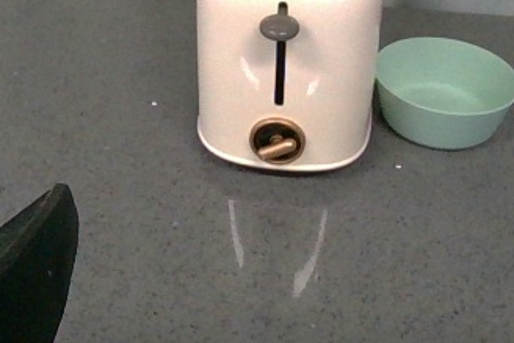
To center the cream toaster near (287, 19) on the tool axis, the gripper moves 0.01 m to the right and 0.09 m down.
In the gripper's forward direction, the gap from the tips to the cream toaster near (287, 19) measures 0.26 m.
